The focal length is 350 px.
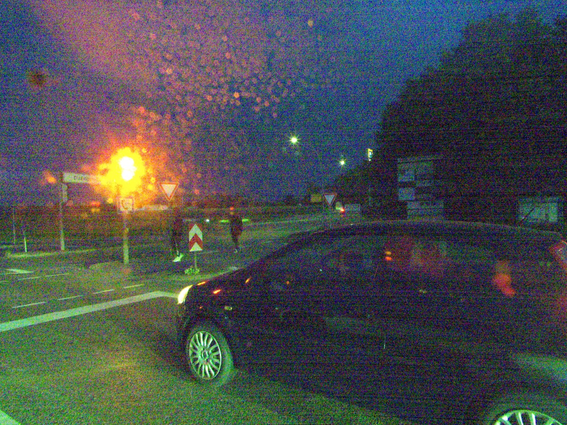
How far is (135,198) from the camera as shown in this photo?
1248 centimetres

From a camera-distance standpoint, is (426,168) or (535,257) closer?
(535,257)

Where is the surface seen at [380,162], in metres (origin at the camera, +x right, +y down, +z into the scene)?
(7.33, -3.64, 26.01)

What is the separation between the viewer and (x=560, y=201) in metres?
17.8

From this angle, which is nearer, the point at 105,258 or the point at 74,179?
the point at 105,258

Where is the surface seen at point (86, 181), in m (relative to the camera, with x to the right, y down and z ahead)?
(-10.18, -1.52, 18.66)

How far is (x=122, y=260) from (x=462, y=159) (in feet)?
60.0

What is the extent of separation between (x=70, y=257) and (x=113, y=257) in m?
1.98

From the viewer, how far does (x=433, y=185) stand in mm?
23963

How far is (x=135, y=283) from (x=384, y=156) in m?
21.7

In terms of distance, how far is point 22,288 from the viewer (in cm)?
812

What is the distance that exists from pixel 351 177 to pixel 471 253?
52944 mm

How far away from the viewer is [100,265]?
1194cm

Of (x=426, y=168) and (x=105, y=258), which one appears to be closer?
(x=105, y=258)

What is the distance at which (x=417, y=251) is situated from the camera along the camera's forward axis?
2.25m

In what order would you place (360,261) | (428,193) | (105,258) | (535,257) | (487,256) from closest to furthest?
(535,257)
(487,256)
(360,261)
(105,258)
(428,193)

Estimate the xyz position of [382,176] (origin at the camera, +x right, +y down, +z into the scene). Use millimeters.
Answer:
(7705, -2714, 26693)

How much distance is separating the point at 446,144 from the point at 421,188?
3.55m

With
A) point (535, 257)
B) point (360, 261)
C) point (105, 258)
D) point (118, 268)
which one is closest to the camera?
point (535, 257)

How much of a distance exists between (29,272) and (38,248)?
35.4ft

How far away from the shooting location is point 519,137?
64.7 feet

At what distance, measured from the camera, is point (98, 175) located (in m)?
19.2

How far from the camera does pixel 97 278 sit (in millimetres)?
9559
